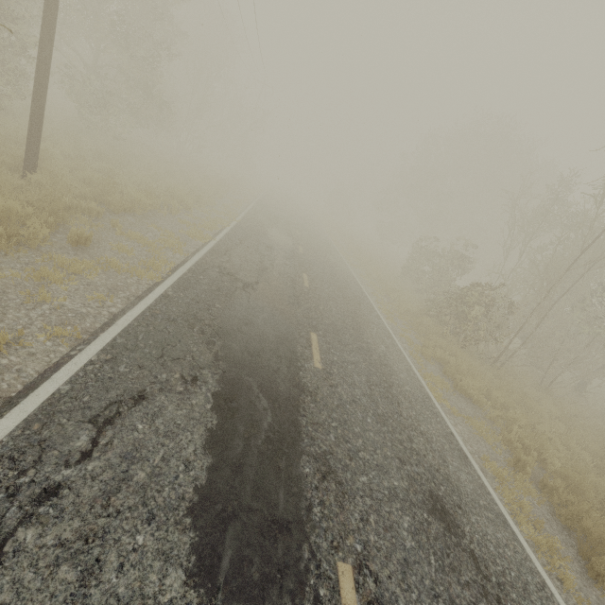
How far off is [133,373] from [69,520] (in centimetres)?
186

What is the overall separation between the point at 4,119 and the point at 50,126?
2.32 meters

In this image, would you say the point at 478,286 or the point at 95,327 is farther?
the point at 478,286

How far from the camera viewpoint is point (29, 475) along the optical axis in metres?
2.67

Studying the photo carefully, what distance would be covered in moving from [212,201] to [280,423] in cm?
1471

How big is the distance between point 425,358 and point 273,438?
836 cm

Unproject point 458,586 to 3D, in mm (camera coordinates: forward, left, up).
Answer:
(3582, -1853, -3364)

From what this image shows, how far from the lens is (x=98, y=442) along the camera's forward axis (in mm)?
3146

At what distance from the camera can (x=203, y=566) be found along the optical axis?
2.62 meters

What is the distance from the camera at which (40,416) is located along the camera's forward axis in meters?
3.15

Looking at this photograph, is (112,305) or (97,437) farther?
(112,305)

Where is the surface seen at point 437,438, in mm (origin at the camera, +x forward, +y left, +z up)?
(6316, -2813, -2833)

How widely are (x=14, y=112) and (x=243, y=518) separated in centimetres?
1806

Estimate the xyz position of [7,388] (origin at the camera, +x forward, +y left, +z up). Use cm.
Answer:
(337, 329, -95)

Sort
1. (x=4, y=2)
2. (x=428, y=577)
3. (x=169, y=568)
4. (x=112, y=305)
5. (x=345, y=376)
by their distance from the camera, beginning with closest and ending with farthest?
(x=169, y=568) → (x=428, y=577) → (x=112, y=305) → (x=345, y=376) → (x=4, y=2)

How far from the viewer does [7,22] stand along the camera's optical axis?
10.9m

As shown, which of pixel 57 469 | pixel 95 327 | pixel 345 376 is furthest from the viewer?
pixel 345 376

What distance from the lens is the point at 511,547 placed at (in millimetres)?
4637

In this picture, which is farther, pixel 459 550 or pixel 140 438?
pixel 459 550

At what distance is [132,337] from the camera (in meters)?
4.77

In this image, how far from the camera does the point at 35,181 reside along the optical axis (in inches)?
340

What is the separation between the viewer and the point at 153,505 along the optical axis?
9.39ft
